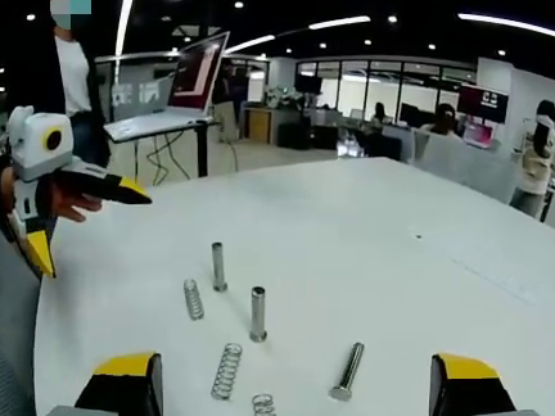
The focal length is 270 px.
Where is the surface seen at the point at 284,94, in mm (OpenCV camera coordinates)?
(122, -2223, 4988)

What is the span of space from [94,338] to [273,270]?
229mm

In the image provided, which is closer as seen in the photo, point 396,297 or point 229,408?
point 229,408

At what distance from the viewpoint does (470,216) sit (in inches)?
22.55

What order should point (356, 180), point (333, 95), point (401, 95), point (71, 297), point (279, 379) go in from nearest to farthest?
point (279, 379) → point (71, 297) → point (356, 180) → point (401, 95) → point (333, 95)

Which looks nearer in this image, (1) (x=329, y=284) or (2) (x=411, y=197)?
(1) (x=329, y=284)

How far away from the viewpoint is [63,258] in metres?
0.327

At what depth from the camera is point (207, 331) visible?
9.31 inches

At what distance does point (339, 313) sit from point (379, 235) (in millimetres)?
218

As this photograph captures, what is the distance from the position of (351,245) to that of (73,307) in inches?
15.61

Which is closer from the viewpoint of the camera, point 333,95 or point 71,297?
point 71,297

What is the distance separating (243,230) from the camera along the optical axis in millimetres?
438

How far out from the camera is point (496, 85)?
301.7cm

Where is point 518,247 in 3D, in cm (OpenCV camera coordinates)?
(54.3, 6.7, 43.2)

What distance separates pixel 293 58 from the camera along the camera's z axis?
5169 mm

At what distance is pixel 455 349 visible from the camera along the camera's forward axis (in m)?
0.207

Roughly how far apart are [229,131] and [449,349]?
17.357 feet

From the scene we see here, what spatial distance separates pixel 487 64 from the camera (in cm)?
307.8

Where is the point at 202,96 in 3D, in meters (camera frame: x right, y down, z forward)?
(-0.201, -0.303, 0.674)

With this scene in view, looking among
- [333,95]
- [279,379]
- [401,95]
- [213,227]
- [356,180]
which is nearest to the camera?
[279,379]

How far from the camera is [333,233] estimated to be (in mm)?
446

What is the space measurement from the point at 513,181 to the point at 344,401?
1035 mm

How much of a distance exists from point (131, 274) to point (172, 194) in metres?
0.303
